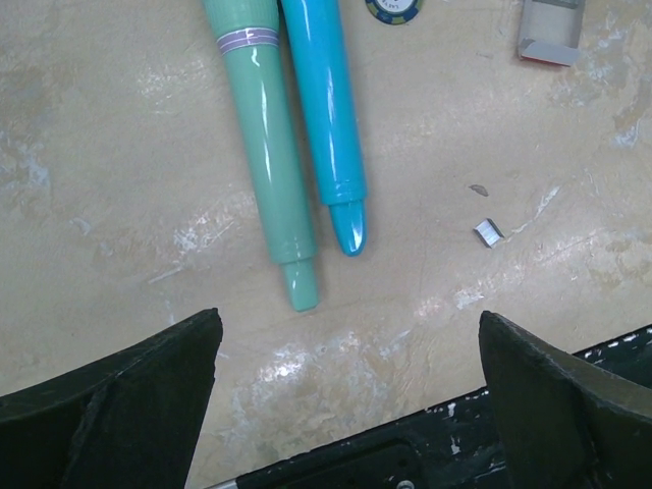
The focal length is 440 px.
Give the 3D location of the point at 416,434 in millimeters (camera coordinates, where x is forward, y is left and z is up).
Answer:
(320, -68, -142)

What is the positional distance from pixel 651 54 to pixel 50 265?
1.455ft

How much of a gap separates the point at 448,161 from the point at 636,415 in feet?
0.840

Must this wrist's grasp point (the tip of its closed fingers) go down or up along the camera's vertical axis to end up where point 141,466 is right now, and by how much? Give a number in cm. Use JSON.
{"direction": "down", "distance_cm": 2.3}

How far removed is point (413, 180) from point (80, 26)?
24.0cm

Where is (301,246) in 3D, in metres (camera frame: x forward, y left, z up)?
(0.282, 0.015, -0.001)

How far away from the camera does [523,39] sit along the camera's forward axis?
28.1 centimetres

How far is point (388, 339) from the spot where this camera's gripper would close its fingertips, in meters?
0.177

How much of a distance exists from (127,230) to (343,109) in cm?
17.0

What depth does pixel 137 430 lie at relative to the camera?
0.097 m

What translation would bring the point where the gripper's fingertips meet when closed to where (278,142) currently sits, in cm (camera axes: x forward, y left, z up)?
(12.4, 3.7, 8.8)

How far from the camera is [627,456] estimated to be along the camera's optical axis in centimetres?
5.9

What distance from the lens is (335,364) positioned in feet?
1.048

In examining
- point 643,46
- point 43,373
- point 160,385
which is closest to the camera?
point 160,385

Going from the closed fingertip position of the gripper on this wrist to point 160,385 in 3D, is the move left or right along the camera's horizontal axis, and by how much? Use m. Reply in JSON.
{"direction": "left", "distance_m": 0.047}

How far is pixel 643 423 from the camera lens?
0.056 meters

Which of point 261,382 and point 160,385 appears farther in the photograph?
point 261,382

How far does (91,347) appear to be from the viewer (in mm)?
327

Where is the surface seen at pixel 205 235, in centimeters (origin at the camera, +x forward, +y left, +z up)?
(31.4, 8.2, 0.6)

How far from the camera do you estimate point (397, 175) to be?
301 millimetres

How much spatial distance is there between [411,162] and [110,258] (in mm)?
218

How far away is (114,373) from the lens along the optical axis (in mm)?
94

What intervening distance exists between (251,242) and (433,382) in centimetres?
16.7

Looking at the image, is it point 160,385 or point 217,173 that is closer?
point 160,385

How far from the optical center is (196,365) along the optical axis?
129 mm

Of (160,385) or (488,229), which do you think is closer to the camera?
(160,385)

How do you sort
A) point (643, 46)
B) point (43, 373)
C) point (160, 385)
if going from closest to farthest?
point (160, 385), point (643, 46), point (43, 373)
